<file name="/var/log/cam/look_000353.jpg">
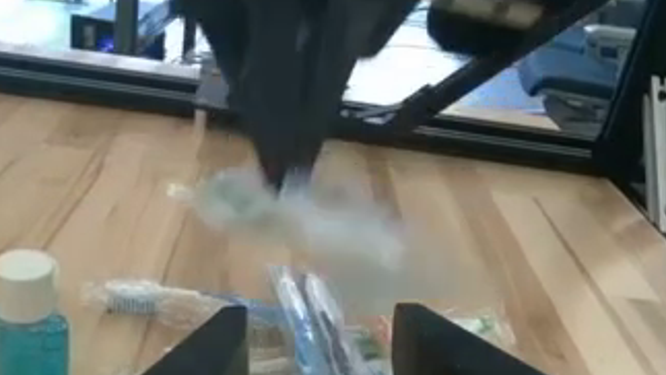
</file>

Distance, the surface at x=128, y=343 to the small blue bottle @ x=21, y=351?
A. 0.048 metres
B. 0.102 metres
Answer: B
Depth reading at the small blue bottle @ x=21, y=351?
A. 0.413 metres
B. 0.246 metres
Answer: B
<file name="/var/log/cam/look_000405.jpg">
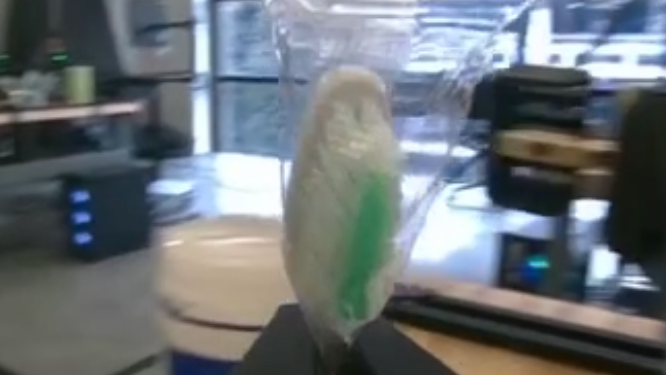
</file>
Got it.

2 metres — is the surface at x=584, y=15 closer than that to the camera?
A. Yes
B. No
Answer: B
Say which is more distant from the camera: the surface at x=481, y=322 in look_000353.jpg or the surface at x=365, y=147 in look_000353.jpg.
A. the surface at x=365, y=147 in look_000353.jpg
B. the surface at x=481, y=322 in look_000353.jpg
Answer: A
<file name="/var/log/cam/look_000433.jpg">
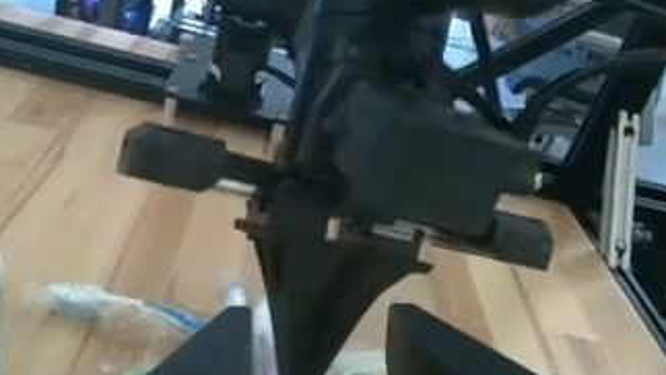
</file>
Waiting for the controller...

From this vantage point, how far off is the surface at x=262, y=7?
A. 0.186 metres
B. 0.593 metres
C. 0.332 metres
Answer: B
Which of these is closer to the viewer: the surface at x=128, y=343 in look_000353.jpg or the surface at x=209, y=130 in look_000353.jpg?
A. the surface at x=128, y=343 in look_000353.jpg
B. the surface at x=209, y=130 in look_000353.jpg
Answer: A
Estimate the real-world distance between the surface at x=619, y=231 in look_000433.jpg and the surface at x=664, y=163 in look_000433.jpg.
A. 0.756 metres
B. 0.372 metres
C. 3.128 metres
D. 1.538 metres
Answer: C
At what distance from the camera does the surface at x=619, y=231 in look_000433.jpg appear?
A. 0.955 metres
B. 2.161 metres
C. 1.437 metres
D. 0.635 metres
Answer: D
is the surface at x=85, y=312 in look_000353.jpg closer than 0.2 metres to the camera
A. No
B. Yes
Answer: A
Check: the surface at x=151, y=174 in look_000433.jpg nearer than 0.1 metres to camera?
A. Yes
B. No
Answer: B
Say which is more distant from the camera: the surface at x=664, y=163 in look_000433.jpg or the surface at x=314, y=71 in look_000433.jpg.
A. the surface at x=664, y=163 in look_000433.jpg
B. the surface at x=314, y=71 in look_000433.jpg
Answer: A
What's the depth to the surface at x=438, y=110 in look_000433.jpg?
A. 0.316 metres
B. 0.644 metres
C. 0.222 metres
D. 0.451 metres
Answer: C
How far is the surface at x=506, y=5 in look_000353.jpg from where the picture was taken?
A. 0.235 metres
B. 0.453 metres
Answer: A
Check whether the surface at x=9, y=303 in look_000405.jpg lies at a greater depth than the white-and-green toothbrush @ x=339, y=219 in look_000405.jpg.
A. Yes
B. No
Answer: A
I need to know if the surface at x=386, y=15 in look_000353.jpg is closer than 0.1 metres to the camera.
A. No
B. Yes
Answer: A
